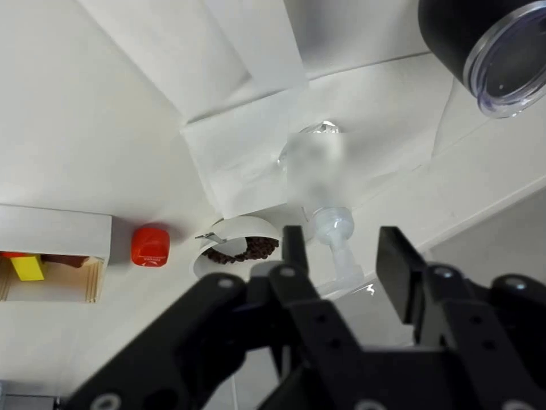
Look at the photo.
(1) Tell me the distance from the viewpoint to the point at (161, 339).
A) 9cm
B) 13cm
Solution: A)
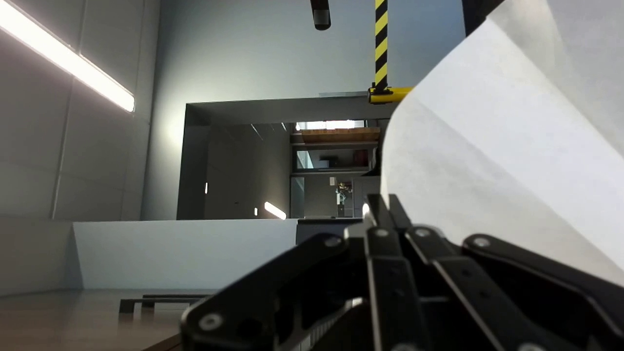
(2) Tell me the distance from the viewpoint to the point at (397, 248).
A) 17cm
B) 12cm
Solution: B)
